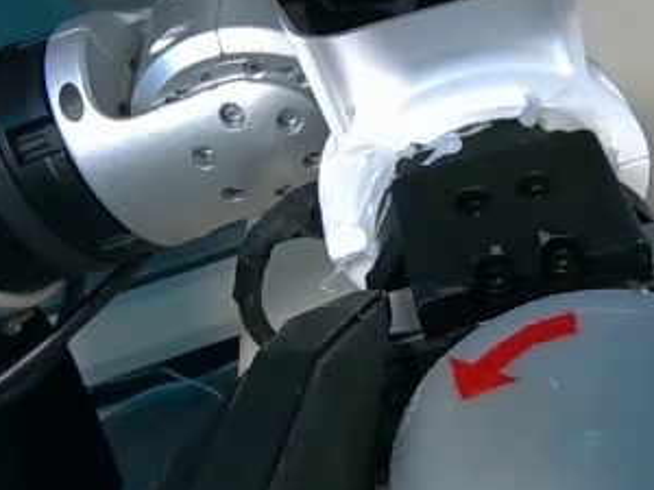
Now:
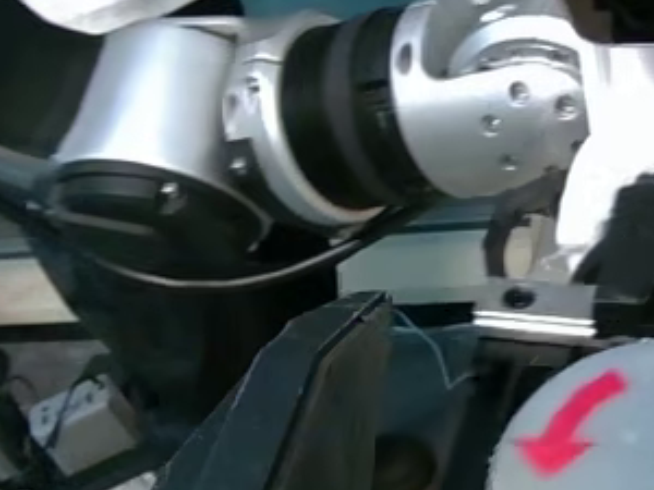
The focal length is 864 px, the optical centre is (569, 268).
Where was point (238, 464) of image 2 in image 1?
on the gripper
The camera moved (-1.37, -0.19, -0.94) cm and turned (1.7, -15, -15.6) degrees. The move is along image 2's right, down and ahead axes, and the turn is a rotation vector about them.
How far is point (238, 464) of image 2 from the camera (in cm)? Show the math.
Match in image 1: it moves with the camera, so can't triangulate
Depth ≈ 8.4 cm
